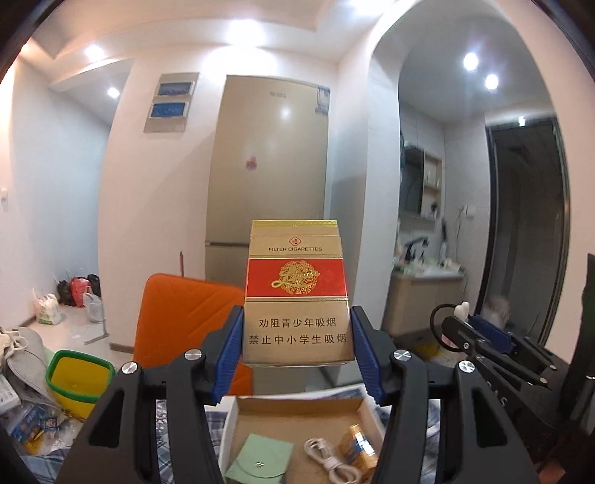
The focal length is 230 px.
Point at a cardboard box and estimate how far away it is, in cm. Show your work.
Pixel: (296, 308)
Endpoints: (245, 293), (346, 293)
Size in the image = 346 - 245 = 101 px
Actual size ≈ 5.4 cm
Depth = focal length * actual size / size in the image = 230 * 5.4 / 101 = 12.3 cm
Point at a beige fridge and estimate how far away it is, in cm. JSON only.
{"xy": [271, 136], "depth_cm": 92.0}
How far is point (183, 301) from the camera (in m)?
0.549
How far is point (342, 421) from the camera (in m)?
0.329
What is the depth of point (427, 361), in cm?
163.5
